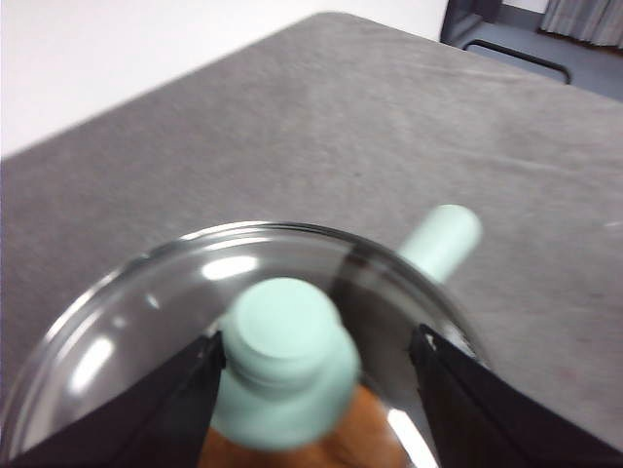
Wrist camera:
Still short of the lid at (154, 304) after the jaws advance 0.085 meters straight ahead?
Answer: No.
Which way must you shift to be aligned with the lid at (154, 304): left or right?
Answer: Left.
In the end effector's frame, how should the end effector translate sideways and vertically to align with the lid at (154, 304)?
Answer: Left by 0.069 meters, down by 0.021 meters.
